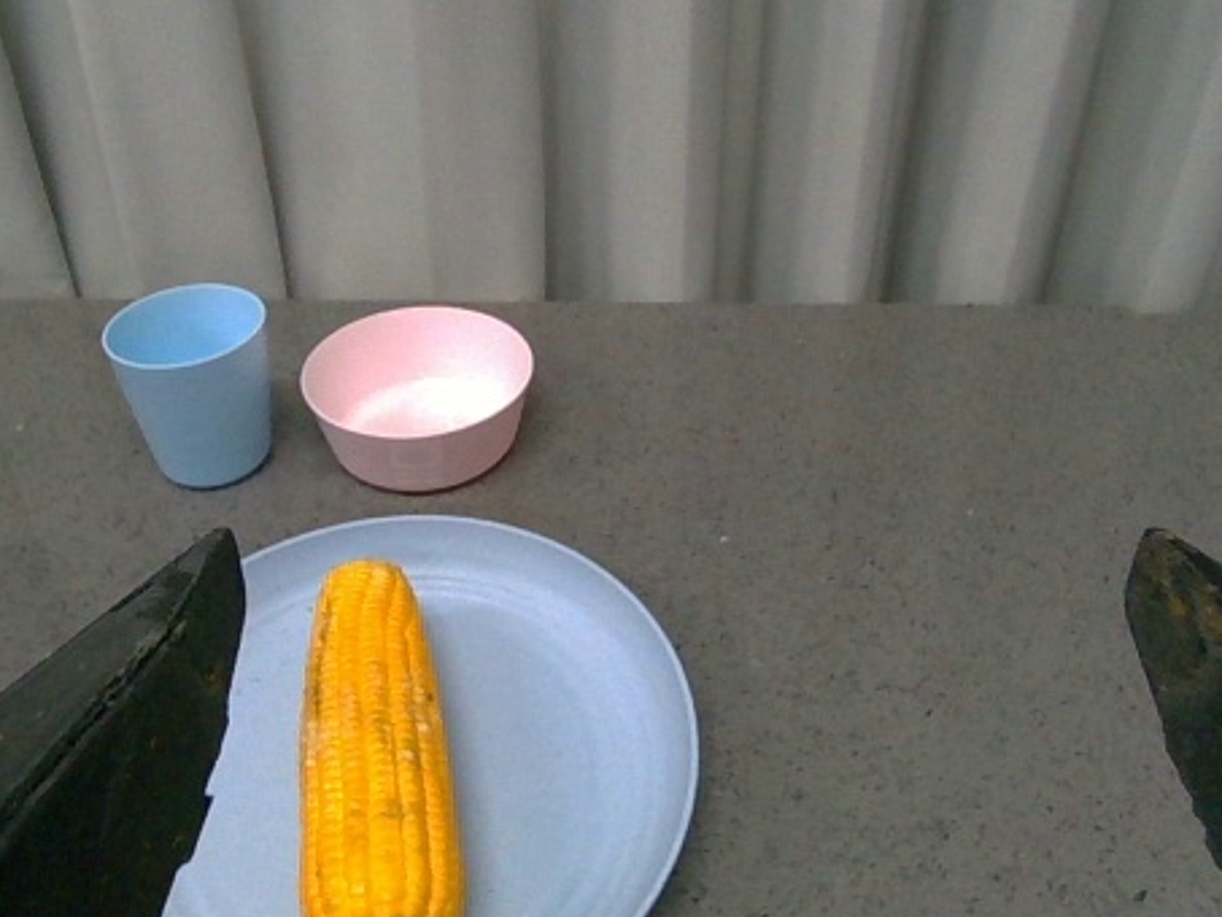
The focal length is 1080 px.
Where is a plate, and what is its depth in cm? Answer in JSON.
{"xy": [565, 686], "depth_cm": 42.6}
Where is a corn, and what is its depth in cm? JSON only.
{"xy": [379, 848], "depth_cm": 32.1}
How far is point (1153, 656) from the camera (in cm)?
9.6
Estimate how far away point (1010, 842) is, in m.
0.373
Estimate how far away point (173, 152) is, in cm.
65.5
